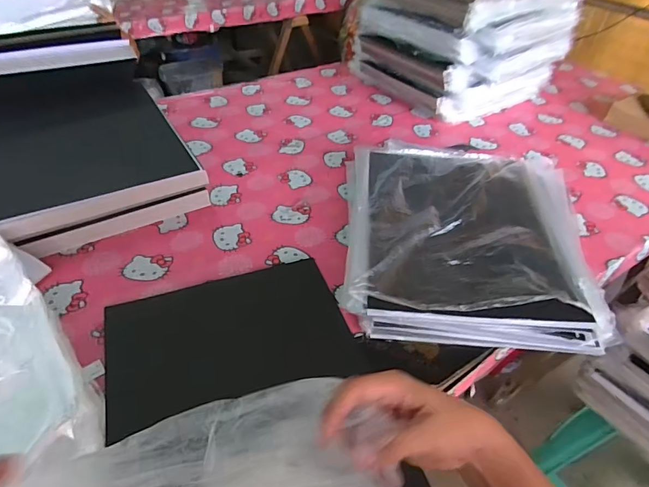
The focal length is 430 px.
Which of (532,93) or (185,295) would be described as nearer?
(185,295)

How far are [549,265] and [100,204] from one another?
2.886 ft

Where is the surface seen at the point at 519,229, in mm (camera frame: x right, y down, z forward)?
(403, -29, 883)

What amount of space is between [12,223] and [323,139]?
0.794 m

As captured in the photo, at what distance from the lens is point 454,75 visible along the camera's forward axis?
1.265 meters

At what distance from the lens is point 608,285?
925mm

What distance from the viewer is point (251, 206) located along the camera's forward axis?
1020 millimetres

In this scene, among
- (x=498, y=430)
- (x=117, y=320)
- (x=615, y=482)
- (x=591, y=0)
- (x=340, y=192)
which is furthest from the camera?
(x=591, y=0)

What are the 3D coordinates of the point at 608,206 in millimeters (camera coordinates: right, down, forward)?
(700, -92, 1049)

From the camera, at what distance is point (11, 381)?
63.8 cm

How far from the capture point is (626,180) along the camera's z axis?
3.957ft

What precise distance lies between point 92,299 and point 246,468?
22.36 inches

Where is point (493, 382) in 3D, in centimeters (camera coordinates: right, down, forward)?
(63.1, 51.5, 159.2)

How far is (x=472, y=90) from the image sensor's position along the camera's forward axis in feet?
4.212

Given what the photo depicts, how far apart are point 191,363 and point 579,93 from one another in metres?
1.633

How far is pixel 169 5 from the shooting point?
2.421 m

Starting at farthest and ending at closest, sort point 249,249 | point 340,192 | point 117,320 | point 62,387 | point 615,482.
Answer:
point 615,482 → point 340,192 → point 249,249 → point 117,320 → point 62,387

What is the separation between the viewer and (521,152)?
4.001 feet

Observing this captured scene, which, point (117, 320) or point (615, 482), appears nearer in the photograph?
point (117, 320)

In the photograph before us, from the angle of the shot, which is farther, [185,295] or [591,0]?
[591,0]

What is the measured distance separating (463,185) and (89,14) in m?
1.162

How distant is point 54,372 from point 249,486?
461mm

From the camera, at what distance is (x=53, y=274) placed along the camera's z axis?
32.90 inches
